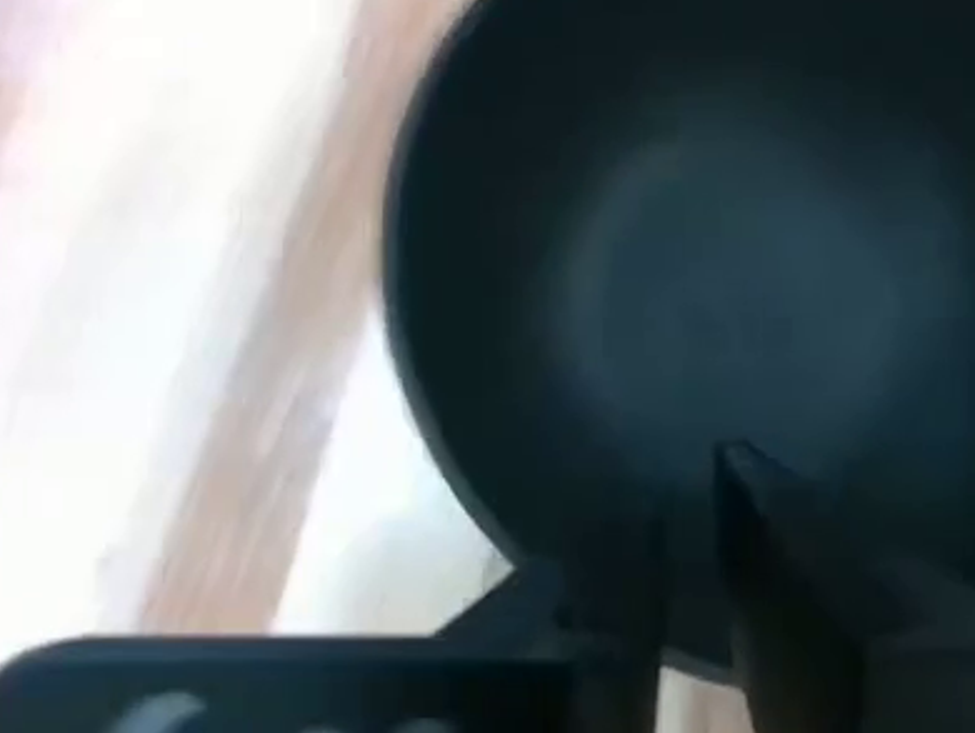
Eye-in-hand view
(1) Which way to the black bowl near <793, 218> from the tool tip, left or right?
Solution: right
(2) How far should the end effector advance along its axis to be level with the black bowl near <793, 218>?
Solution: about 0.098 meters
